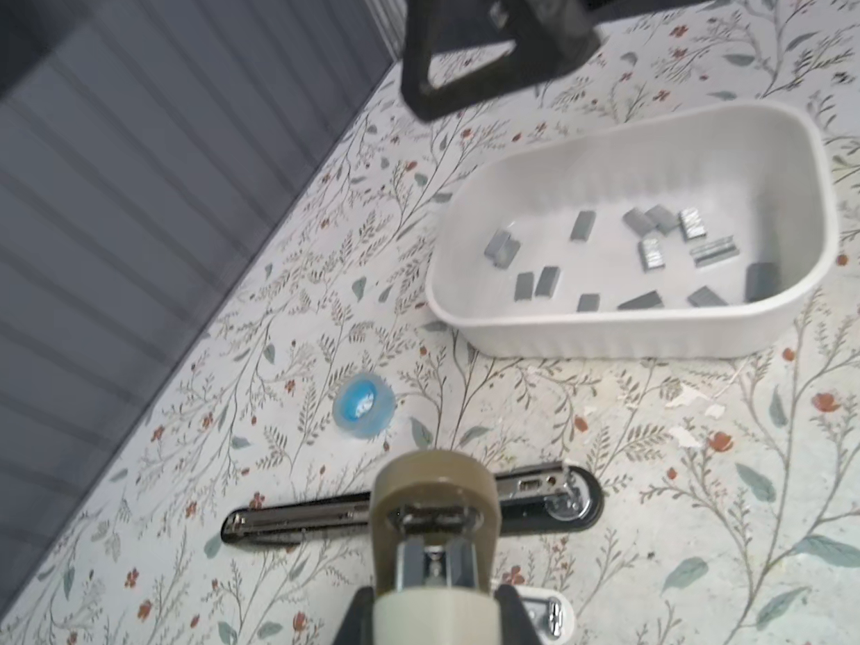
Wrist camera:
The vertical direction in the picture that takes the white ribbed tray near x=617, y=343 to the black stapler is down.
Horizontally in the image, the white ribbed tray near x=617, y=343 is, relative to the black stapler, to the right.
